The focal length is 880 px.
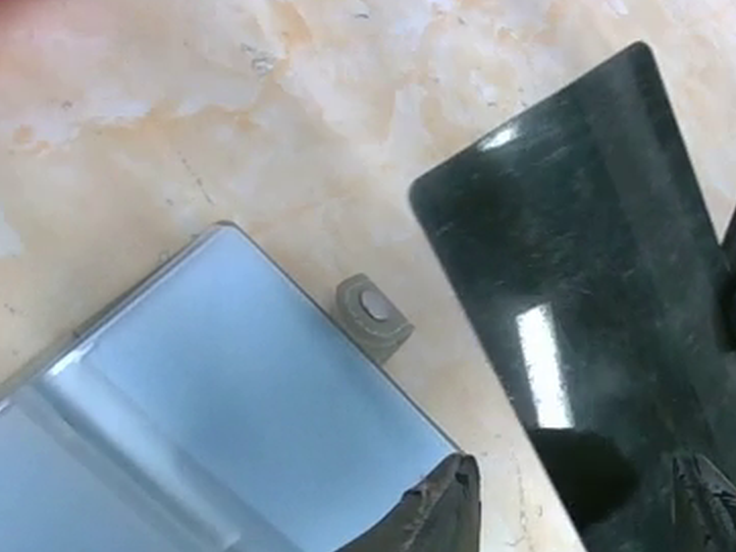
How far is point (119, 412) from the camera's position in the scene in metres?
0.219

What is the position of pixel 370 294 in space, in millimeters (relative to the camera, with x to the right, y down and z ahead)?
(2, 6, 286)

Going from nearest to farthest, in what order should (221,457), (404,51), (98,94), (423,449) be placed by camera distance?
(221,457), (423,449), (98,94), (404,51)

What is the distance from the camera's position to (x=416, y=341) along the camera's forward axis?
0.952 feet

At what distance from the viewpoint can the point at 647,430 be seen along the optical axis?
14.4 cm

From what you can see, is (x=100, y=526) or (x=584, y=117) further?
(x=100, y=526)

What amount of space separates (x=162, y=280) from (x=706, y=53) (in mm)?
393

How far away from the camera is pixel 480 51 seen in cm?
38.1

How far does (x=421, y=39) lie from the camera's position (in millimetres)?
363

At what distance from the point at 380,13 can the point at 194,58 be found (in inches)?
3.52

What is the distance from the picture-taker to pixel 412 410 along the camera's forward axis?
253 millimetres

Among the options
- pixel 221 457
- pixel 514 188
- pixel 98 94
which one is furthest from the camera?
pixel 98 94

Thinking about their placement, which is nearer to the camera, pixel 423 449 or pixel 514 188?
pixel 514 188

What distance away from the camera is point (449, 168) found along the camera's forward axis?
0.417ft

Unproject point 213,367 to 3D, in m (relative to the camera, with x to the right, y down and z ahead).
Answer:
(-0.037, 0.023, 0.233)

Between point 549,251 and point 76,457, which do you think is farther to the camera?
point 76,457

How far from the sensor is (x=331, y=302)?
28.0 centimetres

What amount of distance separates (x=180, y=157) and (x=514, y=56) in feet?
0.583

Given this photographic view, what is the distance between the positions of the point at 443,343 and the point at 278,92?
0.098 meters

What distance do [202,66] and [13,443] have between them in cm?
13.9

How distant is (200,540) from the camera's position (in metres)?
0.214

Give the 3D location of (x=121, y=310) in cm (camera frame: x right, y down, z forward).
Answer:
(-5.7, 0.9, 23.0)

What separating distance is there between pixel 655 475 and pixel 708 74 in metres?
0.410
